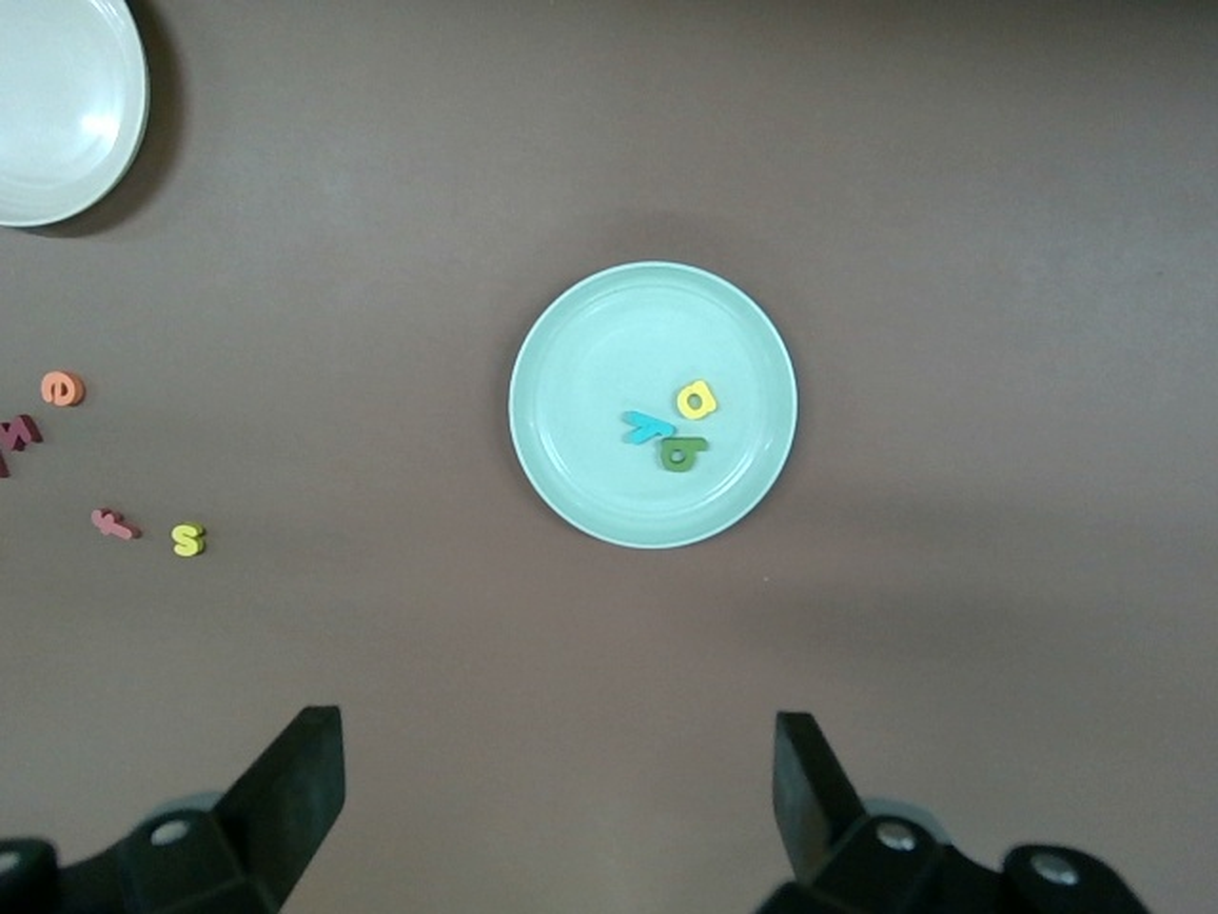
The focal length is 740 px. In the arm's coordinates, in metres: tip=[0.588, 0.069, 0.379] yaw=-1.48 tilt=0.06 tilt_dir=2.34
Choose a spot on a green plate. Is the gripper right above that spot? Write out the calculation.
Green plate: at (573, 334)
Where the gripper would land: (619, 461)
Gap right in the picture ≈ -0.031 m
Gap up in the picture ≈ 0.091 m
Picture right, in the arm's axes = (cos(yaw), sin(yaw)) = (cos(-1.48), sin(-1.48)) = (0.091, -0.996)
Picture up, in the arm's axes = (-sin(yaw), cos(yaw)) = (0.996, 0.091)
Move = gap right * picture right + gap up * picture up = -0.031 * (0.091, -0.996) + 0.091 * (0.996, 0.091) = (0.088, 0.039) m
Goal = tip + move = (0.588, 0.069) + (0.088, 0.039) = (0.676, 0.108) m
Length of the move = sqrt(0.088^2 + 0.039^2) = 0.096 m
Lined up (within 0.02 m)? 0.096 >= 0.02, so no
